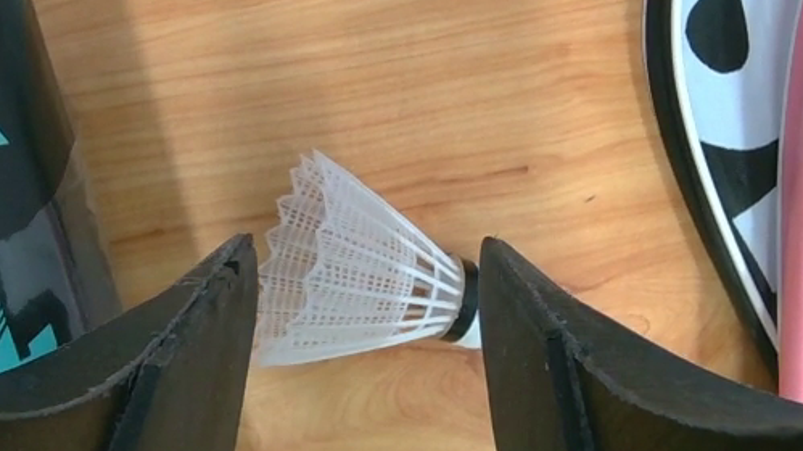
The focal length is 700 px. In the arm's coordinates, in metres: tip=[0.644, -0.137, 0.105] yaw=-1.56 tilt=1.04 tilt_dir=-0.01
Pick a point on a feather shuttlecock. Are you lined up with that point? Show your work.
Feather shuttlecock: at (367, 290)
Spot straight below the gripper: (361, 254)
Offset right in the picture ≈ 0.002 m
Offset up in the picture ≈ -0.009 m
Picture right, in the arm's axes = (cos(yaw), sin(yaw)) = (cos(-1.56), sin(-1.56)) = (0.011, -1.000)
Picture up, in the arm's axes = (-sin(yaw), cos(yaw)) = (1.000, 0.011)
Move = offset right × picture right + offset up × picture up = 0.002 × (0.011, -1.000) + (-0.009) × (1.000, 0.011) = (-0.009, -0.002) m
Goal = tip + move = (0.644, -0.137) + (-0.009, -0.002) = (0.635, -0.139) m
Length of the move = √((-0.009)² + (-0.002)²) = 0.009 m
Lined up (within 0.02 m)? 0.009 < 0.02, so yes
